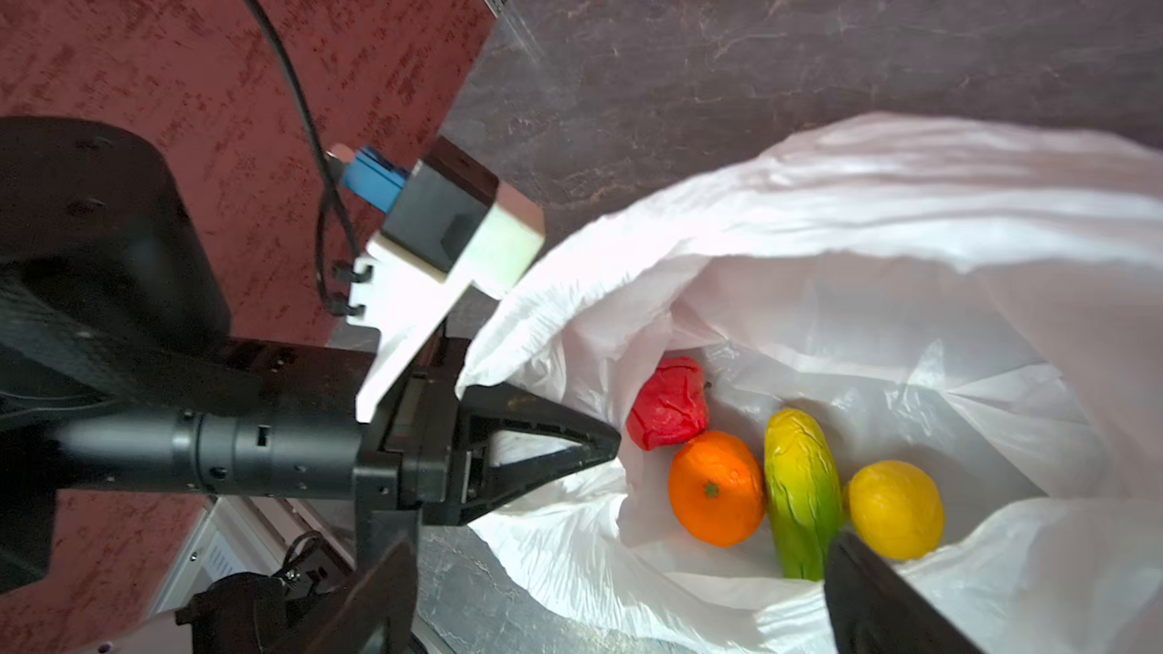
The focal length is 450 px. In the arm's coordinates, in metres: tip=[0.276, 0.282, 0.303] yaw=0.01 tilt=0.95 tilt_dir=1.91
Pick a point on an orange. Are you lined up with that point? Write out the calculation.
Orange: at (713, 482)
Where the gripper would land, going straight down: (770, 538)
Error right in the image ≈ -0.030 m
Error up in the image ≈ 0.033 m
Image right, in the arm's axes = (cos(yaw), sin(yaw)) = (cos(0.01), sin(0.01)) = (1.000, 0.010)
Image up, in the arm's axes = (-sin(yaw), cos(yaw)) = (-0.010, 1.000)
Move = error right * image right + error up * image up = -0.030 * (1.000, 0.010) + 0.033 * (-0.010, 1.000) = (-0.030, 0.033) m
Target = tip + move = (0.276, 0.282) + (-0.030, 0.033) = (0.246, 0.315) m
Length of the move = sqrt((-0.030)^2 + 0.033^2) = 0.045 m
Lined up (within 0.02 m)? 0.045 >= 0.02, so no
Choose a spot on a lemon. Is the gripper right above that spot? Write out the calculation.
Lemon: at (892, 493)
Where the gripper would land, going straight down: (770, 538)
Error right in the image ≈ 0.076 m
Error up in the image ≈ 0.024 m
Image right, in the arm's axes = (cos(yaw), sin(yaw)) = (cos(0.01), sin(0.01)) = (1.000, 0.010)
Image up, in the arm's axes = (-sin(yaw), cos(yaw)) = (-0.010, 1.000)
Move = error right * image right + error up * image up = 0.076 * (1.000, 0.010) + 0.024 * (-0.010, 1.000) = (0.076, 0.025) m
Target = tip + move = (0.276, 0.282) + (0.076, 0.025) = (0.352, 0.307) m
Length of the move = sqrt(0.076^2 + 0.025^2) = 0.080 m
Lined up (within 0.02 m)? 0.080 >= 0.02, so no
